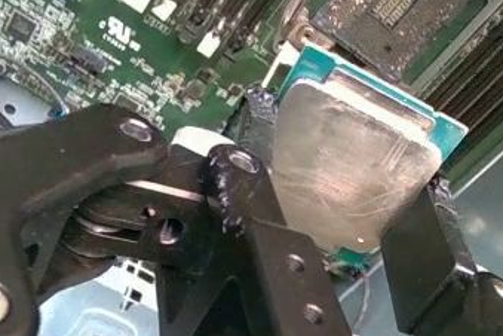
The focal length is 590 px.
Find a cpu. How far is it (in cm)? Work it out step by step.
Position in the image: (347, 155)
Edge pixels: (275, 121), (411, 197)
Size in pixels = sqrt((411 - 275)**2 + (197 - 121)**2) = 156 px
Real size ~ 4.0 cm
Distance from the camera = focal length * real size / size in pixels = 590 * 4.0 / 156 = 15.1 cm
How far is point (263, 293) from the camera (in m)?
0.08
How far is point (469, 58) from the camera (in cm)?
27.6
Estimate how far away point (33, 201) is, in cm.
7.7
